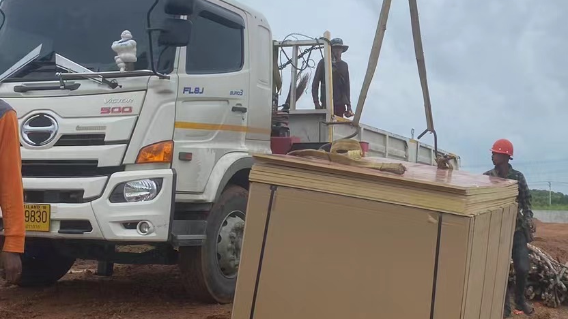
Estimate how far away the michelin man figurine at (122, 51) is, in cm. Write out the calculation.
Opposite edges: (121, 32), (133, 70)
Physical size ≈ 27.8 cm
Apparent size = sqrt((133 - 121)^2 + (70 - 32)^2) = 40 px
Focal length ≈ 740 px
Depth = focal length * physical size / apparent size = 740 * 27.8 / 40 = 514.3 cm
